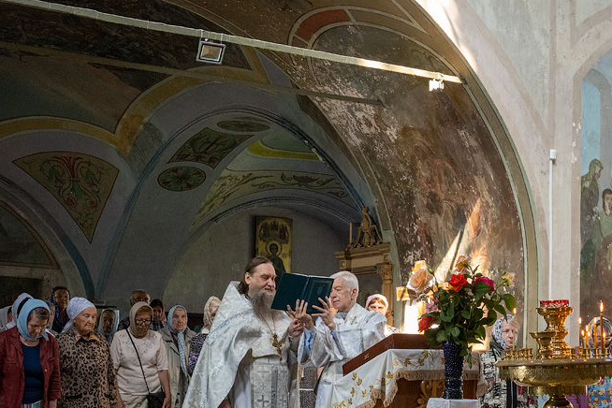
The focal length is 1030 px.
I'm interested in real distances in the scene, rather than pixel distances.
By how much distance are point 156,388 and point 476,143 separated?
393cm

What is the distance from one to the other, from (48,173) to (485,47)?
32.1 ft

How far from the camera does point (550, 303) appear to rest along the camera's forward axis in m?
4.63

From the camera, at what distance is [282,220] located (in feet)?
72.3

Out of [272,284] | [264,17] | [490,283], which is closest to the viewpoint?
[490,283]

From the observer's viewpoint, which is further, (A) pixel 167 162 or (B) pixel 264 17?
(A) pixel 167 162

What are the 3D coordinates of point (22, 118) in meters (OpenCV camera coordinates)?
(-4.45, -1.34, 16.62)

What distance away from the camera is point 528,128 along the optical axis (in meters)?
9.85

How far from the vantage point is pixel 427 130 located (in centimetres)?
1091

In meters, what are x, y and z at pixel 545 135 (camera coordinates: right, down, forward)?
(2.33, -0.67, 9.93)

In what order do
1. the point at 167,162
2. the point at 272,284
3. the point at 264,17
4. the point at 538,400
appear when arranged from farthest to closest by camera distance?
the point at 167,162 → the point at 264,17 → the point at 538,400 → the point at 272,284

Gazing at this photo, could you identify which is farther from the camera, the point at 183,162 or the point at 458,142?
the point at 183,162

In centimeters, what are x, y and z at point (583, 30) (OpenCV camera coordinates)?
(279, -175, 1024)

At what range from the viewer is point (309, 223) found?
884 inches

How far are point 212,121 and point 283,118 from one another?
1.56m

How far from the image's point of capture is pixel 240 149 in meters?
16.5

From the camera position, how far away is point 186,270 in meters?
20.9

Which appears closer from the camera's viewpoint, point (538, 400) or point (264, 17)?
point (538, 400)

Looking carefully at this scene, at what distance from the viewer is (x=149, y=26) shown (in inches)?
333

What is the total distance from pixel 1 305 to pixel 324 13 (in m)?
9.80

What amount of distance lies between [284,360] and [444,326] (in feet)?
8.93

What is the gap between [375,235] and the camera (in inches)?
520

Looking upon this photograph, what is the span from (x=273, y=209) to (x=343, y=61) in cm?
1271
